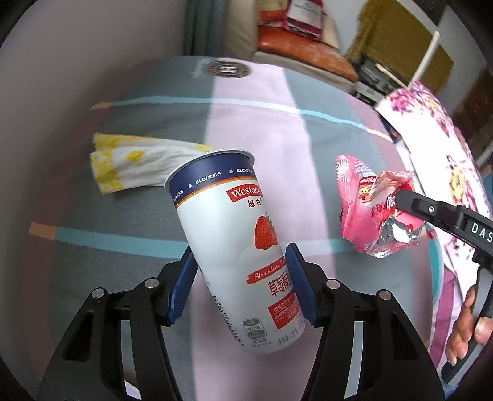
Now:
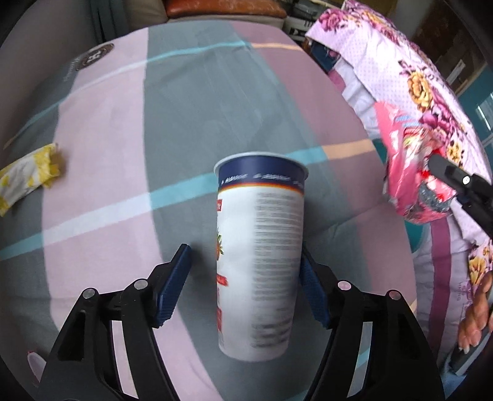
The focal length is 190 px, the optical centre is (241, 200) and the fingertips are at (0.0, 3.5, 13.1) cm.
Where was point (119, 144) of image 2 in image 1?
[299, 187]
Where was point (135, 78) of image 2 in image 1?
[299, 127]
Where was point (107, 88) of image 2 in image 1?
[270, 120]
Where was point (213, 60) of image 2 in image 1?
[350, 138]
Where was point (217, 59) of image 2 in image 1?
[352, 139]
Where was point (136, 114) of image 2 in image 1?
[310, 166]
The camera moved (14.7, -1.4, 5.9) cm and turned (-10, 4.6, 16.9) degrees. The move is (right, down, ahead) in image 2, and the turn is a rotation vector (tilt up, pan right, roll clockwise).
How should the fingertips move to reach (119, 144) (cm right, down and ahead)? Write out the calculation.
In image 1: (299, 187)
Lens distortion: too large to triangulate
Depth by eye ≈ 13.9 cm
Right of the camera ≈ -11.0 cm
Down from the camera ≈ -5.1 cm
Offset = (right, down, depth) − fingertips = (-11.0, -5.1, 13.9) − (0.0, 3.5, 13.1) = (-11.0, -8.6, 0.8) cm
Between the fingers? no
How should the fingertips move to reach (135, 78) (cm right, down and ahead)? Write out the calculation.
In image 1: (299, 127)
Lens distortion: too large to triangulate
Depth by eye ≈ 16.6 cm
Right of the camera ≈ -12.7 cm
Down from the camera ≈ -14.6 cm
Offset = (right, down, depth) − fingertips = (-12.7, -14.6, 16.6) − (0.0, 3.5, 13.1) = (-12.7, -18.1, 3.5) cm
Between the fingers? no
